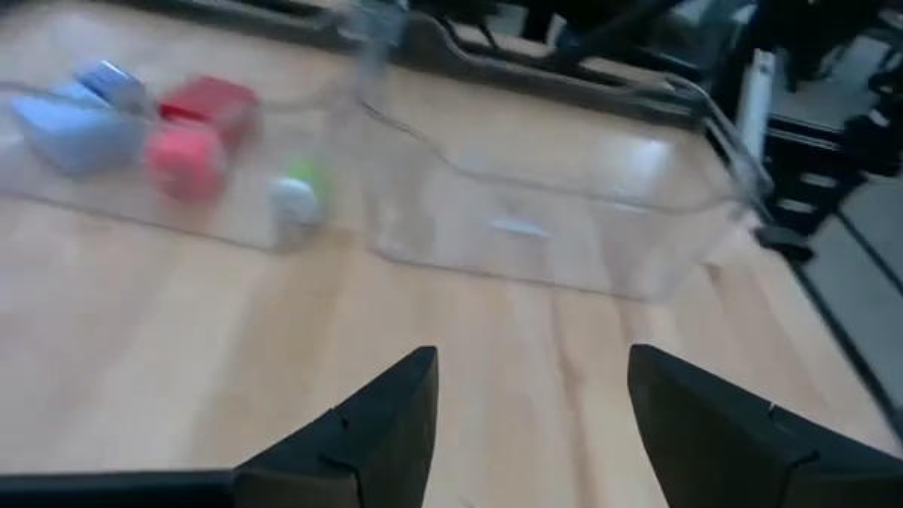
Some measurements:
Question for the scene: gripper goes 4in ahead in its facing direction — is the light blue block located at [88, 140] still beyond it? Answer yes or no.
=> yes
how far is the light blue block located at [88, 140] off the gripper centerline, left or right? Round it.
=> left by 10in
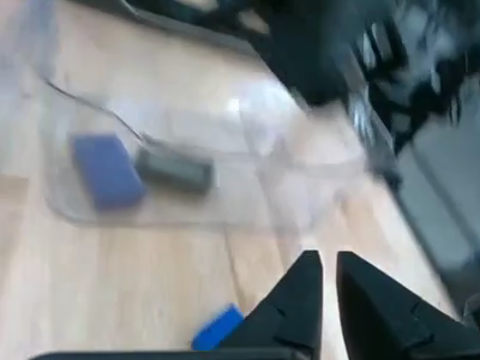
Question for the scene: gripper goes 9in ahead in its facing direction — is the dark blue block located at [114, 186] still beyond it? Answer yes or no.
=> no
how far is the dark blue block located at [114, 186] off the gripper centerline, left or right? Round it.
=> left by 6in
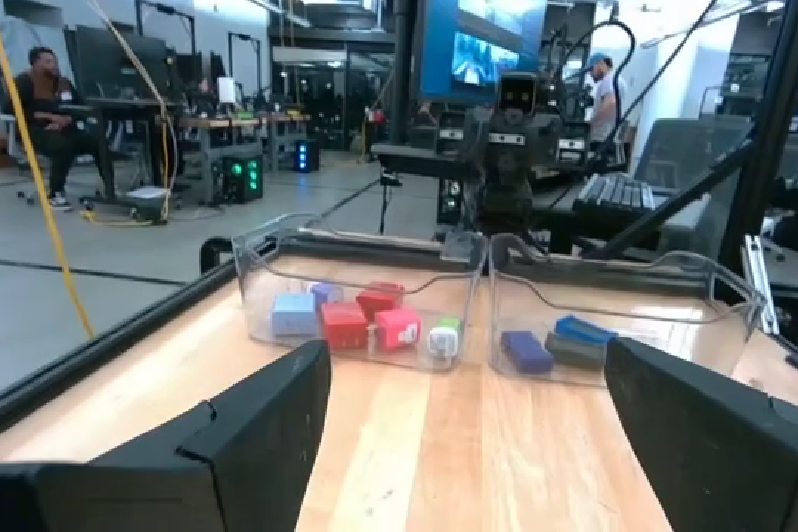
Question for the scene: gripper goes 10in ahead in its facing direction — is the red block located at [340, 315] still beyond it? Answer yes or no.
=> yes
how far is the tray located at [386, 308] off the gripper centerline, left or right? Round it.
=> left by 2in
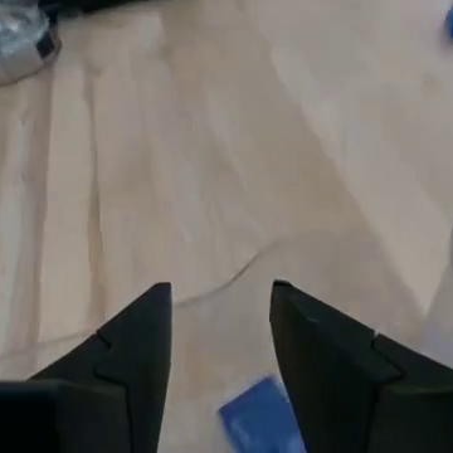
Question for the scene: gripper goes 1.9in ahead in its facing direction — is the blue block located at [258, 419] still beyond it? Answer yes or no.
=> yes
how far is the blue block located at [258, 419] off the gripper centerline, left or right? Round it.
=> right by 1in
